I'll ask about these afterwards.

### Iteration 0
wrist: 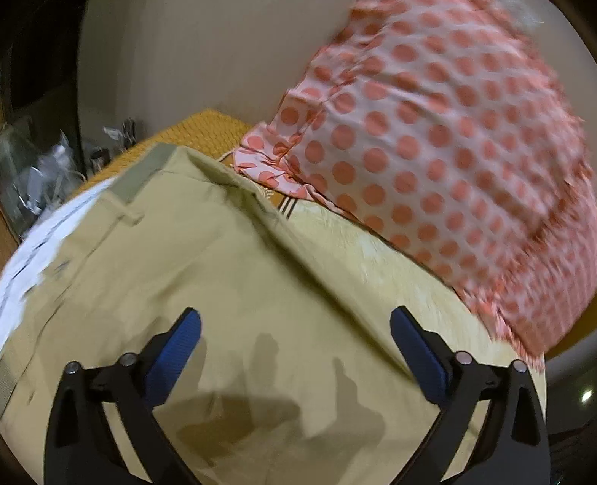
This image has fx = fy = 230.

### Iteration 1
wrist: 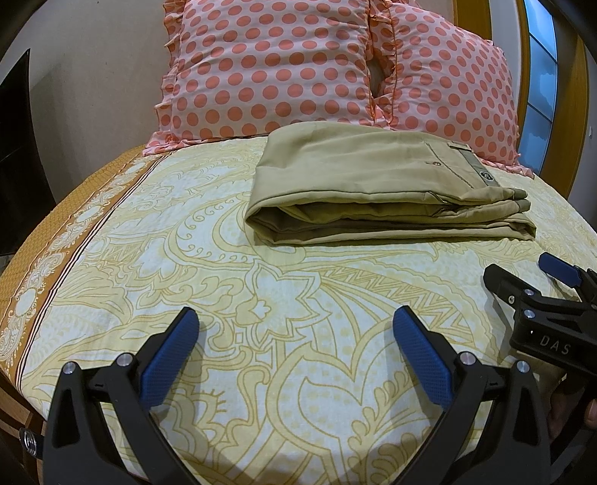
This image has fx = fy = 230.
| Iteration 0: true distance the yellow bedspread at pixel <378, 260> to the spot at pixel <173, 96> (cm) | 50.5 |
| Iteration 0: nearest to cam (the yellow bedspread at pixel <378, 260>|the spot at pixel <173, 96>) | yellow bedspread at pixel <378, 260> |
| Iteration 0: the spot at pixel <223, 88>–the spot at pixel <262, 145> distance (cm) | 18.4 |
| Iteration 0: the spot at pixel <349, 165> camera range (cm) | 25.2 |
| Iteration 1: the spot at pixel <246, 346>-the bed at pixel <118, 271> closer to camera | spot at pixel <246, 346> |
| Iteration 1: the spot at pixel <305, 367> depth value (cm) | 9.2 |
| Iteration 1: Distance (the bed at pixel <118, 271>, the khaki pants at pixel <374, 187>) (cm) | 19.0 |
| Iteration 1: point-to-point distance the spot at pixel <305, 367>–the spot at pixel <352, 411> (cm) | 2.9 |
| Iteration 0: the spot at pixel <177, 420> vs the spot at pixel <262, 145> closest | spot at pixel <177, 420> |
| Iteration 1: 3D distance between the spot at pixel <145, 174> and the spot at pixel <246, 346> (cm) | 30.3 |
